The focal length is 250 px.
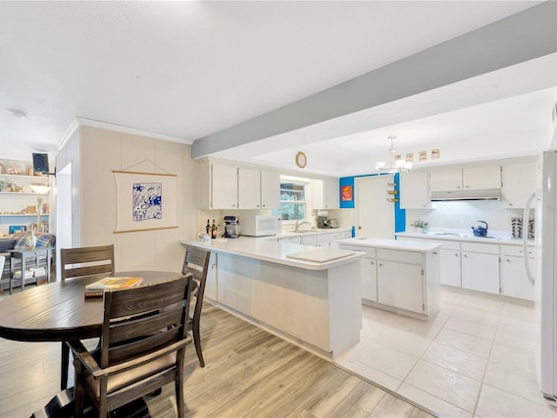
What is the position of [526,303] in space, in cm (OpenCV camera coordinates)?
(344, 132, 362)

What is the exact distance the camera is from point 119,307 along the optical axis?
117 cm

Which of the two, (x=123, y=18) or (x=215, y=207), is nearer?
(x=123, y=18)

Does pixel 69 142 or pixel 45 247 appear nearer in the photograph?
pixel 69 142

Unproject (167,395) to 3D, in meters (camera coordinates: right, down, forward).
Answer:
(-0.80, 1.34, 1.75)

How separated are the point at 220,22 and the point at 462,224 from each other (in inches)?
200

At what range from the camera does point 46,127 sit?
3024mm

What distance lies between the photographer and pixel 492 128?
3.52 metres

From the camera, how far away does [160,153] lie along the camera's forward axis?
11.3 feet

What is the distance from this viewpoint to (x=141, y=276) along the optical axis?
213cm

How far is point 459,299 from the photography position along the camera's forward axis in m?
3.84

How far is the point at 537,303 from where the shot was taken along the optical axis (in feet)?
6.67

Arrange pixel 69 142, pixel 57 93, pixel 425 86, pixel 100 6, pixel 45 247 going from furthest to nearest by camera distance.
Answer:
1. pixel 45 247
2. pixel 69 142
3. pixel 57 93
4. pixel 425 86
5. pixel 100 6

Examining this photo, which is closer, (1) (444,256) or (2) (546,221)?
(2) (546,221)

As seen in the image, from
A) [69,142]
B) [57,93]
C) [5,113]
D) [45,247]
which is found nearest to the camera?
[57,93]

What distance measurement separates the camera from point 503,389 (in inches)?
75.6

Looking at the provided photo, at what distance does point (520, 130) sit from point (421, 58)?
9.97 feet

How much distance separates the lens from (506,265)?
3778mm

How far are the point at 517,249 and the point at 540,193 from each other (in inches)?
93.6

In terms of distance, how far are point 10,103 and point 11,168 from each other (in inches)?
144

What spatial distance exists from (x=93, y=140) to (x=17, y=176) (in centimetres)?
365

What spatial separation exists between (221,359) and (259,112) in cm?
248

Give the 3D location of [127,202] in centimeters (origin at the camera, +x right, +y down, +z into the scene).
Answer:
(-195, -8, 313)
